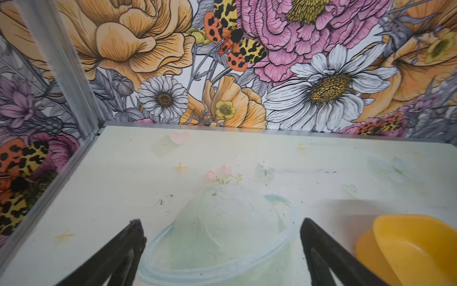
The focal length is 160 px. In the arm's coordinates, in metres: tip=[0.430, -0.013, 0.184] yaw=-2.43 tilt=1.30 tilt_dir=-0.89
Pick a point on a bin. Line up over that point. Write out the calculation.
Bin: pixel (407, 242)
Spot straight below the gripper: (208, 285)
Gap right in the image ≈ 0.360 m
Gap up in the image ≈ 0.061 m
Image right, in the arm's axes = (cos(yaw), sin(yaw)) = (cos(-2.43), sin(-2.43)) = (-0.757, -0.653)
Image up, in the arm's axes = (-sin(yaw), cos(yaw)) = (0.653, -0.757)
Move = gap right × image right + gap up × image up = 0.360 × (-0.757, -0.653) + 0.061 × (0.653, -0.757) = (-0.233, -0.281) m
Goal = tip + move = (0.430, -0.013) + (-0.233, -0.281) = (0.197, -0.294) m
Distance to move = √((-0.233)² + (-0.281)²) = 0.365 m
Lined up to begin with (within 0.02 m)? 0.365 ≥ 0.02, so no
